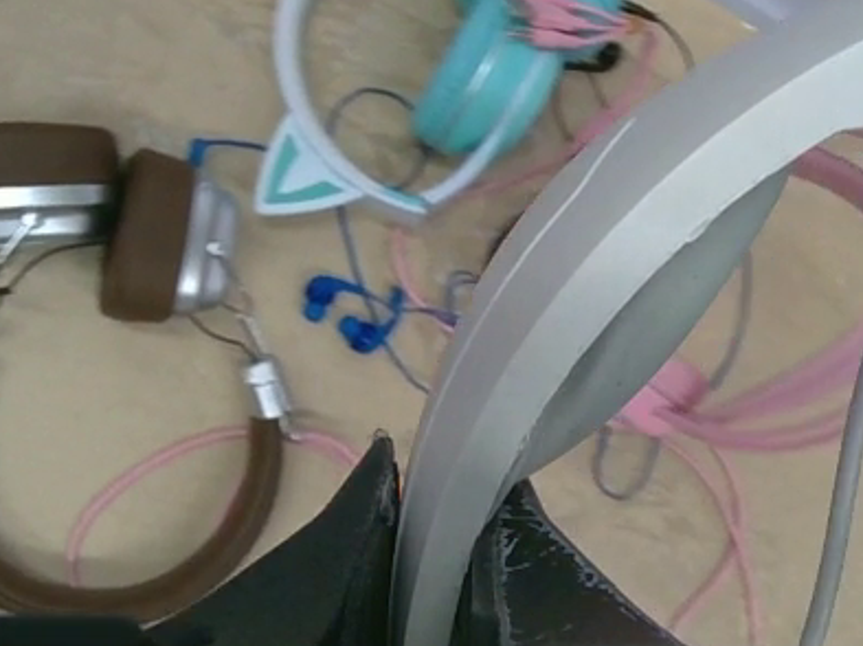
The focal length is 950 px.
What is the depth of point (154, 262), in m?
0.379
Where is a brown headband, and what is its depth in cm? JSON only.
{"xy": [7, 587], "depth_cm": 37.8}
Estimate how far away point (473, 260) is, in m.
0.523
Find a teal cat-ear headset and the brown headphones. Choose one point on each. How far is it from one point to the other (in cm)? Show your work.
Teal cat-ear headset: at (492, 82), depth ≈ 45.8 cm
Brown headphones: at (34, 183), depth ≈ 36.0 cm
Offset in the image plane ≈ 18.5 cm
Depth offset = 45.8 − 36.0 = 9.8 cm
Straight-line distance = √(offset in the image plane² + depth offset²) = √(18.5² + 9.8²) = 20.9 cm
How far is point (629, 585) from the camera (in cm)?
55.2
